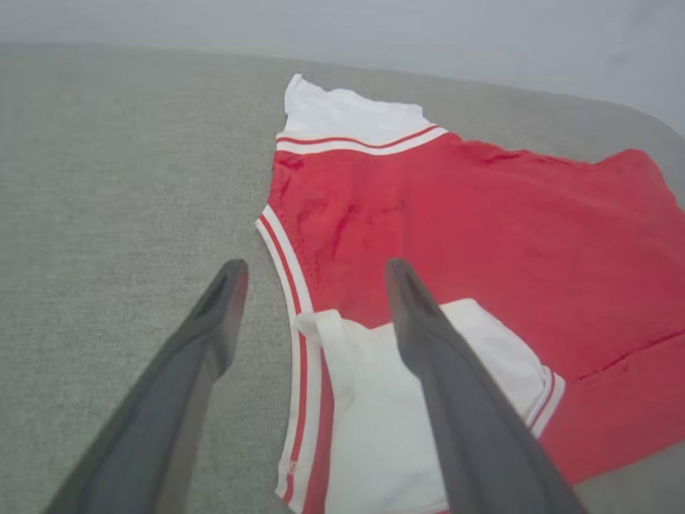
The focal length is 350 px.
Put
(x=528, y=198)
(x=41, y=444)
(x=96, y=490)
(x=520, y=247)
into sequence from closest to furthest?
(x=96, y=490) → (x=41, y=444) → (x=520, y=247) → (x=528, y=198)

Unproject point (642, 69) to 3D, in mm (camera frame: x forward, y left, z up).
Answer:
(712, -634, 395)

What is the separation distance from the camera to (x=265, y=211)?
0.229 meters

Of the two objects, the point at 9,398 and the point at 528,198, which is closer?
the point at 9,398

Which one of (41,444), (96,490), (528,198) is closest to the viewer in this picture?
(96,490)

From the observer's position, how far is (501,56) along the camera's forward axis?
63.1 centimetres

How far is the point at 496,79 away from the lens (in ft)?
2.187

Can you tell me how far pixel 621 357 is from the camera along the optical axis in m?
0.239

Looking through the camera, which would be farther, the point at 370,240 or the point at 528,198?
the point at 528,198

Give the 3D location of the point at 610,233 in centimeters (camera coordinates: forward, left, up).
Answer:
(30.6, -23.4, 2.0)

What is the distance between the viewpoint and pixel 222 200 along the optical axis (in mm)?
239

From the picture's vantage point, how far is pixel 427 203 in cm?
27.5

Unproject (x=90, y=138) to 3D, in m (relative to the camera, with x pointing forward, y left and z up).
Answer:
(0.250, 0.190, 0.089)

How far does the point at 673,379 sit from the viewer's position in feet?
0.773

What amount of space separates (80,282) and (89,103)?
18.1 cm

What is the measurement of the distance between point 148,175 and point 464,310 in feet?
0.757

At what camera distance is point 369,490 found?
15.5 cm

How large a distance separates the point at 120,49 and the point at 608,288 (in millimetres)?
503

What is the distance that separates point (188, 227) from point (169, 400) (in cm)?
17.6

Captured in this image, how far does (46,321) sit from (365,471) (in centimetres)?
17.5

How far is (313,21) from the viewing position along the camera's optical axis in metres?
0.522

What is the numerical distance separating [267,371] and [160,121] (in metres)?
0.224

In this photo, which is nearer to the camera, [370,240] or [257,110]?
[370,240]
